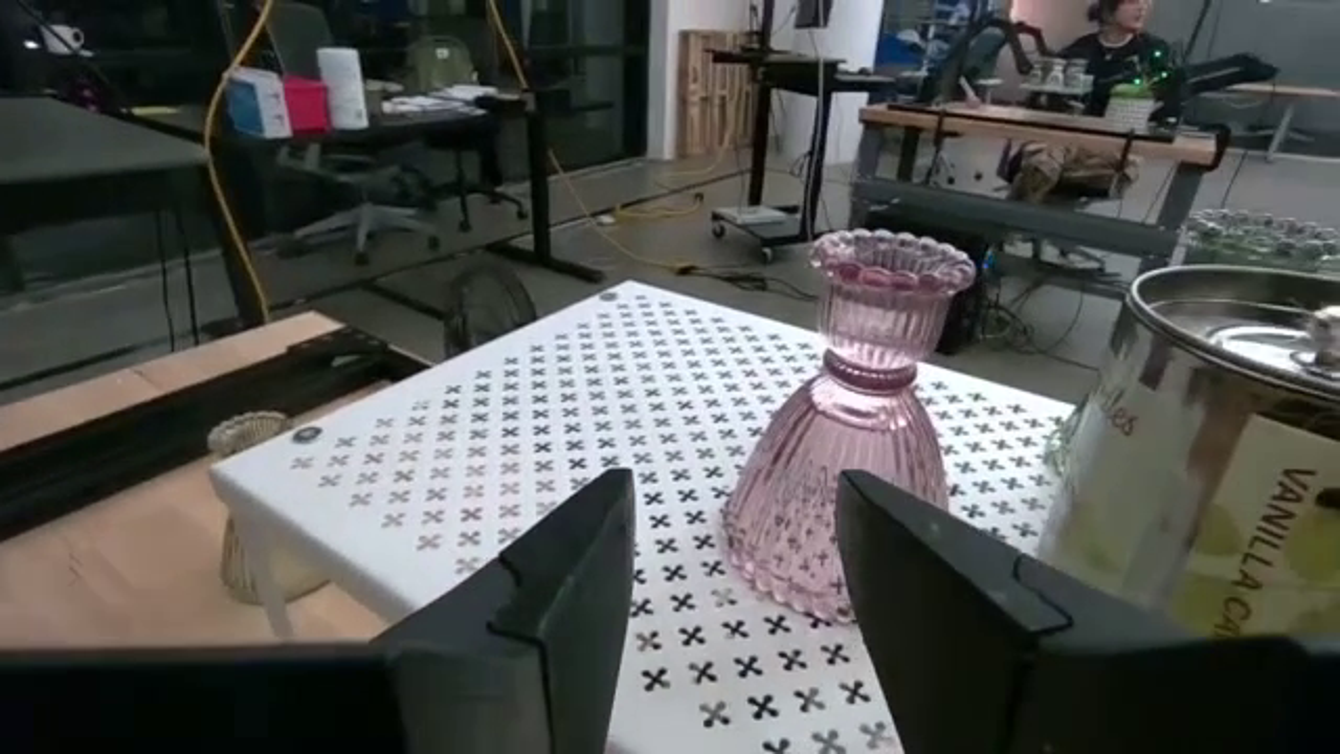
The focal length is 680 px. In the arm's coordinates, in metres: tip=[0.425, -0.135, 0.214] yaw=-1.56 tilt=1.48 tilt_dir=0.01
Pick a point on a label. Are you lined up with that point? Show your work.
Label: pixel (1269, 516)
Spot straight below the gripper: below the picture
Offset right in the picture ≈ 0.095 m
Offset up in the picture ≈ 0.008 m
Picture right, in the arm's axes = (cos(yaw), sin(yaw)) = (cos(-1.56), sin(-1.56)) = (0.011, -1.000)
Picture up, in the arm's axes = (-sin(yaw), cos(yaw)) = (1.000, 0.011)
Move = offset right × picture right + offset up × picture up = 0.095 × (0.011, -1.000) + 0.008 × (1.000, 0.011) = (0.009, -0.095) m
New position = tip + move = (0.425, -0.135) + (0.009, -0.095) = (0.434, -0.230) m
Distance to move = √(0.009² + (-0.095)²) = 0.095 m
Lined up (within 0.02 m)? 0.095 ≥ 0.02, so no
